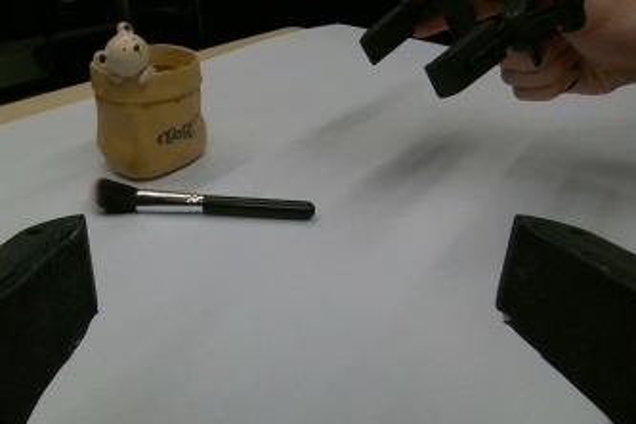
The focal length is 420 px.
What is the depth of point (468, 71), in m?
0.225
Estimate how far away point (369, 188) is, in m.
0.312
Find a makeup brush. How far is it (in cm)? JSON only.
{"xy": [123, 197], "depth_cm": 27.8}
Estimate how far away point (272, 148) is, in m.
0.358
